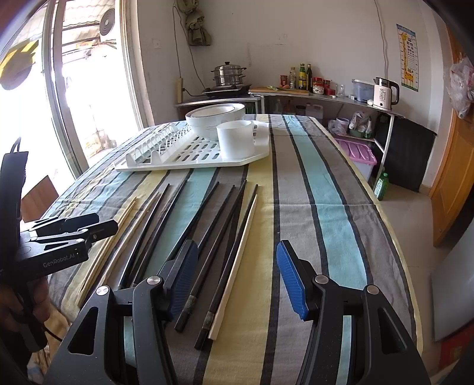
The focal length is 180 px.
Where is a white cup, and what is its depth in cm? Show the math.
Pixel: (236, 135)
Endpoints: (219, 142), (253, 138)
Size in the image = √((253 - 219)² + (142 - 138)²) = 34 px
Real size ≈ 6.3 cm
Distance from the camera = focal length × real size / size in the image = 180 × 6.3 / 34 = 33.4 cm
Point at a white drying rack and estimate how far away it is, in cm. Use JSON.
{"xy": [170, 147], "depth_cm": 39.3}
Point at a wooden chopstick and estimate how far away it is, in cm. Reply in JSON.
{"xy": [219, 316], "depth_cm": 13.2}
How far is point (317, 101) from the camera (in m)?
1.28
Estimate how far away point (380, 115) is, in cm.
106.5
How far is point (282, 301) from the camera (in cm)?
14.1
